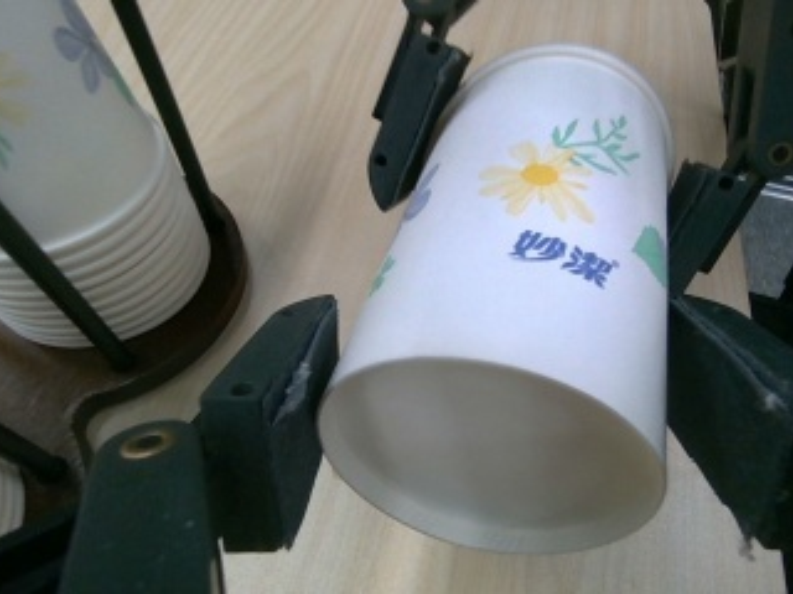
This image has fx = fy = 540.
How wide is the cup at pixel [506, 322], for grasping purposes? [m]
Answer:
I'd put it at 0.047 meters.
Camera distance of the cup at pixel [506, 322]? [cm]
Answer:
Roughly 7.3 centimeters from the viewpoint.
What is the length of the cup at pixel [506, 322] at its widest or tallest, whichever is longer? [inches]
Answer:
4.0 inches or so.
